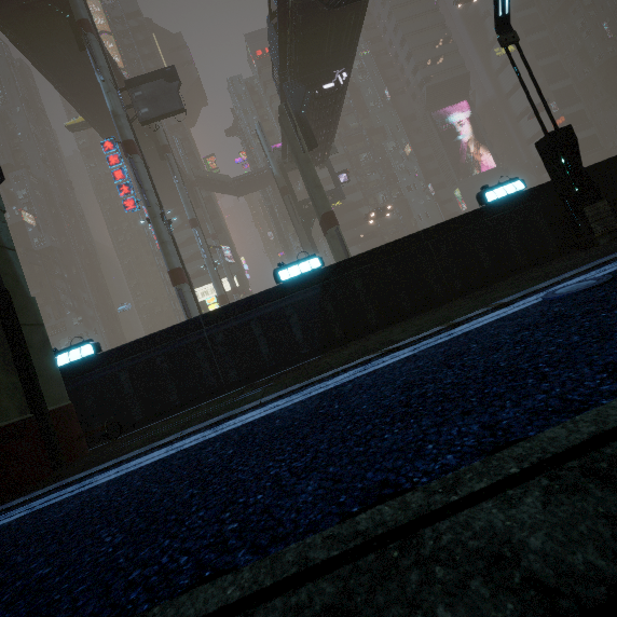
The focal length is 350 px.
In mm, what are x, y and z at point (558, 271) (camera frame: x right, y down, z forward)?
(4794, -725, 6665)

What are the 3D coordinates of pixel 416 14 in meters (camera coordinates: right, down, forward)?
(20.37, -55.27, 63.29)

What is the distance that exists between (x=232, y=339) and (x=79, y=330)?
218 ft

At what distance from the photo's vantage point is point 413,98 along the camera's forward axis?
67.3 meters

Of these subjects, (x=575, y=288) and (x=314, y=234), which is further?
(x=314, y=234)

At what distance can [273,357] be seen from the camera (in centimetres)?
834

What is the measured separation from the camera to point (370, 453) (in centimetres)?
204

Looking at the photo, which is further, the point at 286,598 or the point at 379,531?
the point at 379,531

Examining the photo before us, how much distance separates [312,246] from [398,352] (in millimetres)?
34965

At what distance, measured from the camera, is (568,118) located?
241 feet

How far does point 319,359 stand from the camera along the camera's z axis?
25.1ft

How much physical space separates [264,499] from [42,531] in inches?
98.8

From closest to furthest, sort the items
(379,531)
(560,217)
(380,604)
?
(380,604), (379,531), (560,217)

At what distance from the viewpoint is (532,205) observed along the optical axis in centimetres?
900

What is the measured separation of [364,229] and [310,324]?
55.8m

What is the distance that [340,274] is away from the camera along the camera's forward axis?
28.6 feet

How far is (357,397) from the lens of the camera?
11.0 ft

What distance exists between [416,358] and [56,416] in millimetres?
6945

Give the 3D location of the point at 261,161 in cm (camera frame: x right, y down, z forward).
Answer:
(-863, -2720, 6260)

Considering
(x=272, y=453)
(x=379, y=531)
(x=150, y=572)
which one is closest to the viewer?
(x=379, y=531)

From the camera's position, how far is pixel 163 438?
17.8 feet

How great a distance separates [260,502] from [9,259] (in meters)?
8.22

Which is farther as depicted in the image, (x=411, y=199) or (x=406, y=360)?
(x=411, y=199)
